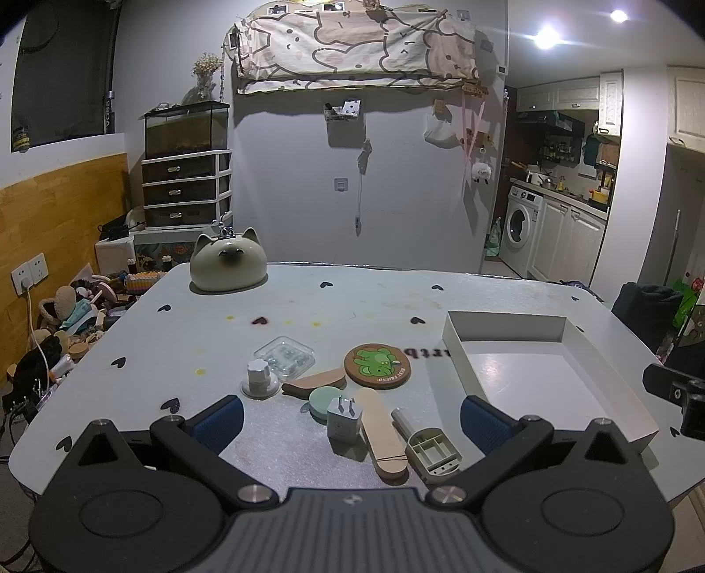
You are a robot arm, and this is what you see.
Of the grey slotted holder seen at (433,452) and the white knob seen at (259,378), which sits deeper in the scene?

the white knob

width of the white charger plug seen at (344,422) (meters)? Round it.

0.04 meters

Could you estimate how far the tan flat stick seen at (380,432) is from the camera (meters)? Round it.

0.36 meters

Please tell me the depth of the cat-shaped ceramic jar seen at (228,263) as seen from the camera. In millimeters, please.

640 millimeters

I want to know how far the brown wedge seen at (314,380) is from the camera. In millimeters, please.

434 millimeters

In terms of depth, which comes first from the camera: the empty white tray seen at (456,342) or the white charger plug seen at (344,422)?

the white charger plug

